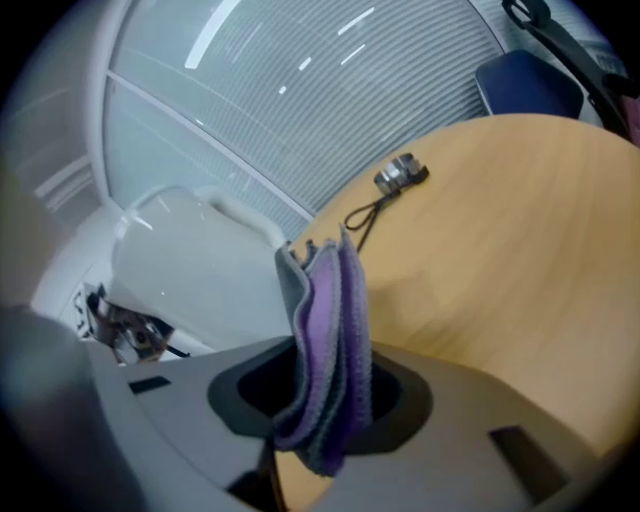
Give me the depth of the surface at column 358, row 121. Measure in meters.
0.440m
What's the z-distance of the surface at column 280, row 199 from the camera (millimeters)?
698mm
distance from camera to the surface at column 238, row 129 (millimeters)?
491mm
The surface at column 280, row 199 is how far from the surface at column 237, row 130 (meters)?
0.348m
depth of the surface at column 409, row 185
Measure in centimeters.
27.0cm
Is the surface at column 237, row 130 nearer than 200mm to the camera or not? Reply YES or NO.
NO
